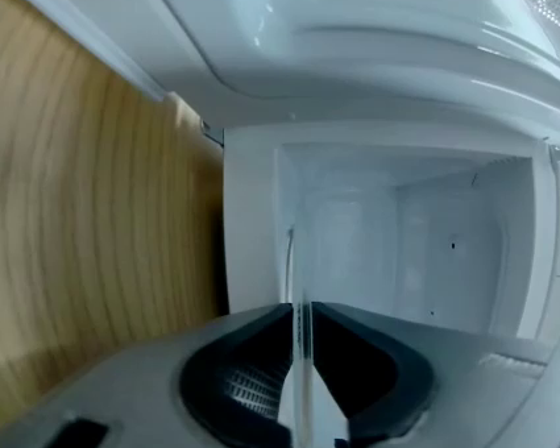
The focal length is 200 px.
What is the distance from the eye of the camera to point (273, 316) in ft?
0.285

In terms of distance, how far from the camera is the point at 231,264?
0.088 metres

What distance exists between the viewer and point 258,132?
96mm

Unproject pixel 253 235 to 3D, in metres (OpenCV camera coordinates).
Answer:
(-0.011, 0.005, 0.086)

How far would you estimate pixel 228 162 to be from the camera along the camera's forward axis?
8.3cm

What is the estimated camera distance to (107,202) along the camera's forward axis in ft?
0.170

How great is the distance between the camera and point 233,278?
89 millimetres

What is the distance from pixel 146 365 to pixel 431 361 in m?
0.090

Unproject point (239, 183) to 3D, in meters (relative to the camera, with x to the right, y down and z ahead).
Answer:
(-0.018, -0.017, 0.084)

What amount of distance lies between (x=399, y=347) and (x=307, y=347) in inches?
2.19

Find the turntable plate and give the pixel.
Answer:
(299,382)

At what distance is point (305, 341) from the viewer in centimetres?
9.9

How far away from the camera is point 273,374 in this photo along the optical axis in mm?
82
